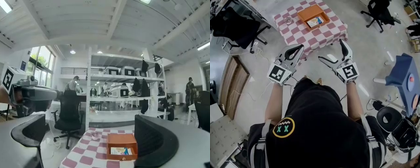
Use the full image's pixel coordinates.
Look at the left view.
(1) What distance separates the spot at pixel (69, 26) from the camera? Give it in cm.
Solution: ~140.0 centimeters
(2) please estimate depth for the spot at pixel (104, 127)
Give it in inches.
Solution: ~69.0 inches
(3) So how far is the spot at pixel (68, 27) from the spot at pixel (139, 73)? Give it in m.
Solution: ~2.188 meters
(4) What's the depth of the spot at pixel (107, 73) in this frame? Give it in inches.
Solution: ~55.7 inches
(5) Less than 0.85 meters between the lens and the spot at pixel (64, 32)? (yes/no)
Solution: no
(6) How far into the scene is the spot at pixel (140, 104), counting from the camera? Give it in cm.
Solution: ~392.7 centimeters
